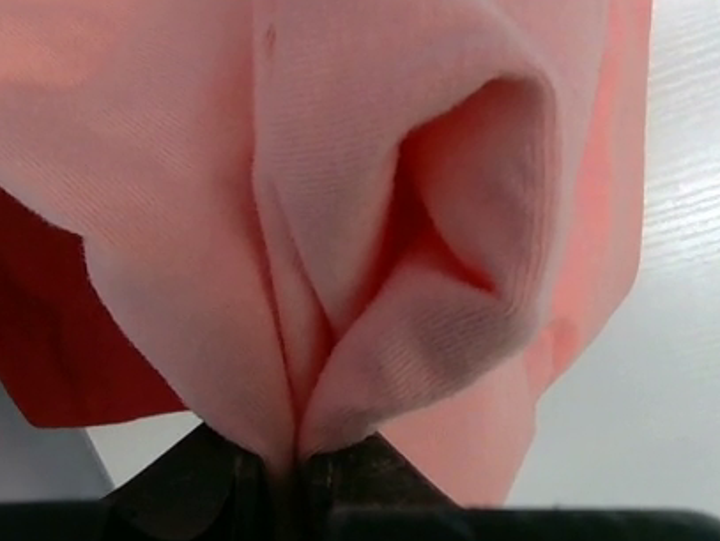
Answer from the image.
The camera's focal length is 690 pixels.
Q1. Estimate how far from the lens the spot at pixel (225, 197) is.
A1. 100mm

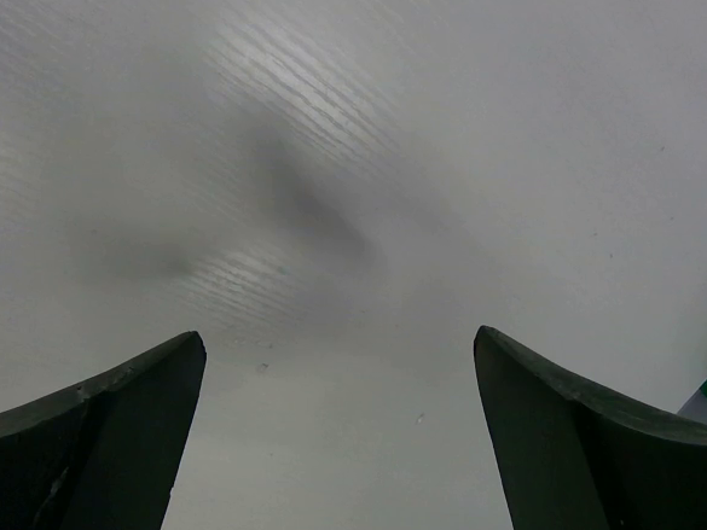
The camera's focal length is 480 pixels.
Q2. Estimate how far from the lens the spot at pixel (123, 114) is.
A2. 145mm

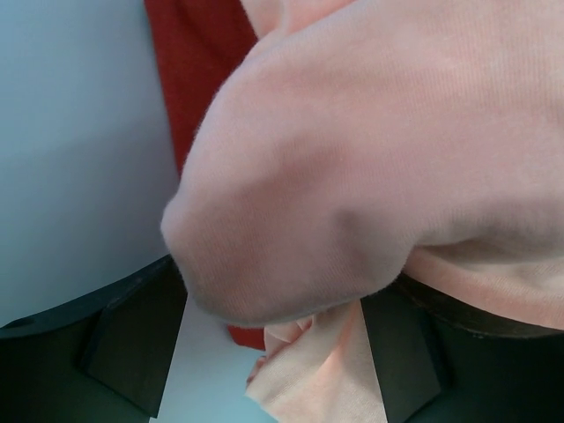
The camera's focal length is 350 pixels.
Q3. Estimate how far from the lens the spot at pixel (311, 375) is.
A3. 154mm

